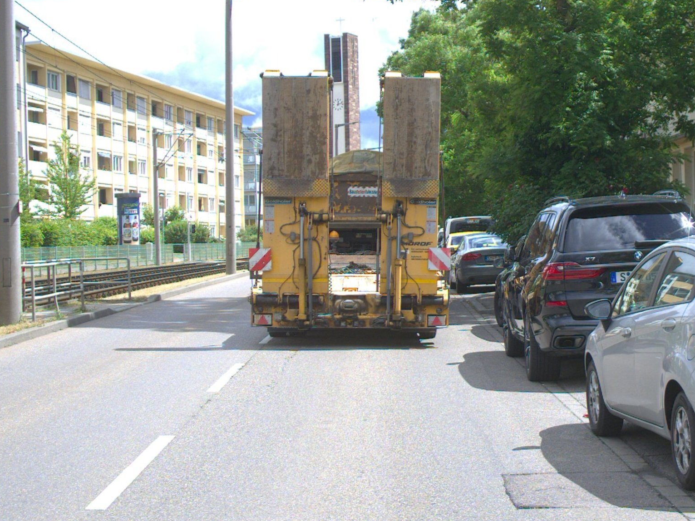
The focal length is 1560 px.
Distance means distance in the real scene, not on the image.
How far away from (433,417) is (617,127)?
1601cm

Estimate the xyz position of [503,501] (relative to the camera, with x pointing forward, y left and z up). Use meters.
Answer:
(8.87, -0.89, -1.37)

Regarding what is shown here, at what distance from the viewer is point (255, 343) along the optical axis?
20174mm

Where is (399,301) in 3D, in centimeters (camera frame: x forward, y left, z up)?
(1940, -65, -50)

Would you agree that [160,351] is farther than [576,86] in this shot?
No

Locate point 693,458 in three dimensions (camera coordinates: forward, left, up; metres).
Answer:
(8.88, -1.99, -1.13)

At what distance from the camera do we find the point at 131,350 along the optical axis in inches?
755

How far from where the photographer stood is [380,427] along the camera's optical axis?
1203 centimetres

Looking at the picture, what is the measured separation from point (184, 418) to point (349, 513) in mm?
4382

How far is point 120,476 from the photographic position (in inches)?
379

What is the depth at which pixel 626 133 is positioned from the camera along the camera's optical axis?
95.4 feet

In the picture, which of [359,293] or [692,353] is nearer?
[692,353]

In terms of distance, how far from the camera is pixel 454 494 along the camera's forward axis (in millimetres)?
9091

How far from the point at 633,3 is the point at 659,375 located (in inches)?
973

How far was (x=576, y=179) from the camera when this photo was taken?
28.4 m

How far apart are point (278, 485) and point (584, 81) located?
1922 centimetres

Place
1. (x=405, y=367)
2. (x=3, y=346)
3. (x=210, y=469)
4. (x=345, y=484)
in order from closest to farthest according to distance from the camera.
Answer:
(x=345, y=484) → (x=210, y=469) → (x=405, y=367) → (x=3, y=346)

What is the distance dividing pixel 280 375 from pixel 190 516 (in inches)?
305

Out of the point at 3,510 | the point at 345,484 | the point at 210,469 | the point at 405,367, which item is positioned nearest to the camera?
the point at 3,510

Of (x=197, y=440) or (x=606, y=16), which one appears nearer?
(x=197, y=440)

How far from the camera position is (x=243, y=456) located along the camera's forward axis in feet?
34.3

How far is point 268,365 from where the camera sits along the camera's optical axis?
1737 cm

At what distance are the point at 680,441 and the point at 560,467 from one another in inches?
43.4
